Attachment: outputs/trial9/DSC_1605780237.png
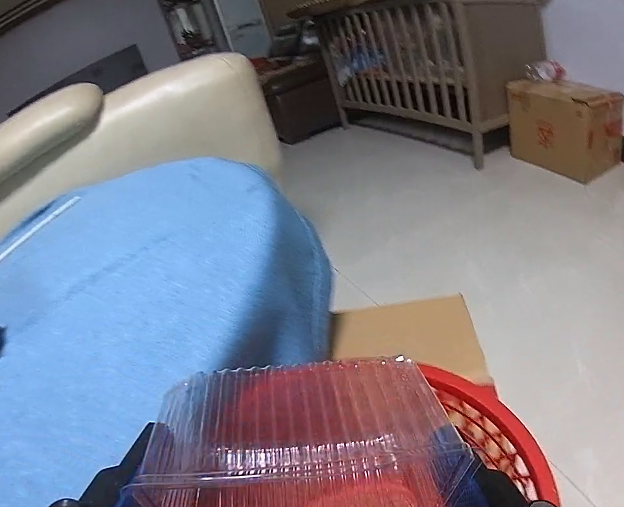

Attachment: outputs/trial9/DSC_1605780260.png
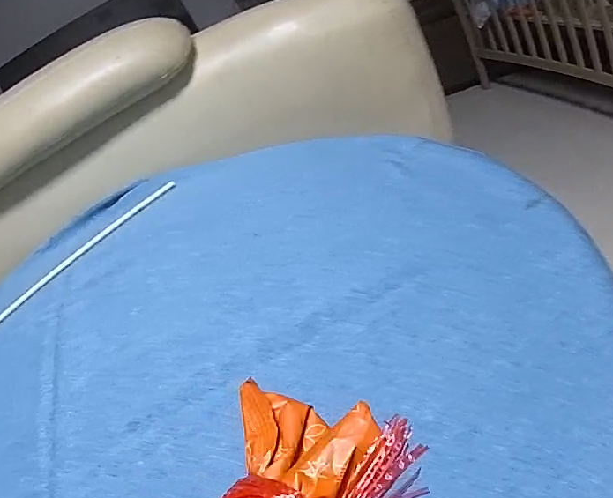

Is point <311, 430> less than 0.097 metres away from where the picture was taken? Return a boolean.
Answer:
False
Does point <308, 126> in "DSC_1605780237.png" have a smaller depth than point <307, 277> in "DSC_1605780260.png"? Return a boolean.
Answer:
False
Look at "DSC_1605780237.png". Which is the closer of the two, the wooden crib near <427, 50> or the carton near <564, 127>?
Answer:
The carton
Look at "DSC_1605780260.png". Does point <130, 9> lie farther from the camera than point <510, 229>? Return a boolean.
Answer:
True
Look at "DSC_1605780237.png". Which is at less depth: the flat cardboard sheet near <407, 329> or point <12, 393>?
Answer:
Point <12, 393>
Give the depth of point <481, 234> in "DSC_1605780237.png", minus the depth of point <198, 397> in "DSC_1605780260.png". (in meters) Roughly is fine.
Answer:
1.0 metres
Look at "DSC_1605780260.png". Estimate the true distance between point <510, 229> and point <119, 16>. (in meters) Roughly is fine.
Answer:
4.5 metres
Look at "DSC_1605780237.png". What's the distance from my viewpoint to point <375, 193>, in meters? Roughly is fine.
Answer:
1.8 metres
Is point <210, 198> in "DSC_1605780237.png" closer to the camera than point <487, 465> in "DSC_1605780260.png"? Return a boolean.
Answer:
False
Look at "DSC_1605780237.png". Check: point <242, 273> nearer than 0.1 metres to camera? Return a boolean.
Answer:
False
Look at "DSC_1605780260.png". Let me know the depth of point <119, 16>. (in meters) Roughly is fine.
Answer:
4.1 metres
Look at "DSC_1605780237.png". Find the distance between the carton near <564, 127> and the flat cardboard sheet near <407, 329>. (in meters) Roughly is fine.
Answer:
1.5 metres
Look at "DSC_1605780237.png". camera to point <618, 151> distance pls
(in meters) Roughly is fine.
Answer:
1.5 metres
